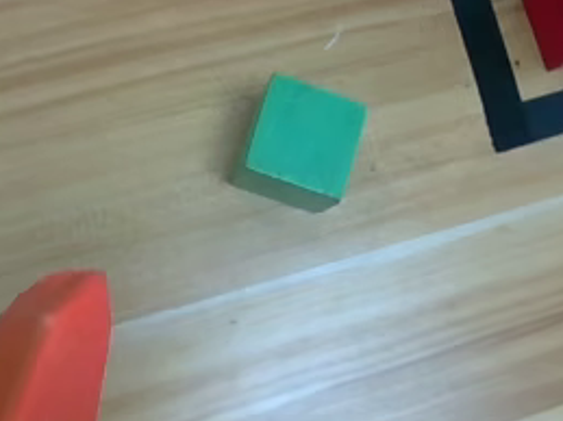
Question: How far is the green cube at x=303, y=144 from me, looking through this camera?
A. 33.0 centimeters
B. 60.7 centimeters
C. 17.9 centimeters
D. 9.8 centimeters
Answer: A

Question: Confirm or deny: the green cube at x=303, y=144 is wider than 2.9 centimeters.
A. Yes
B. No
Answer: A

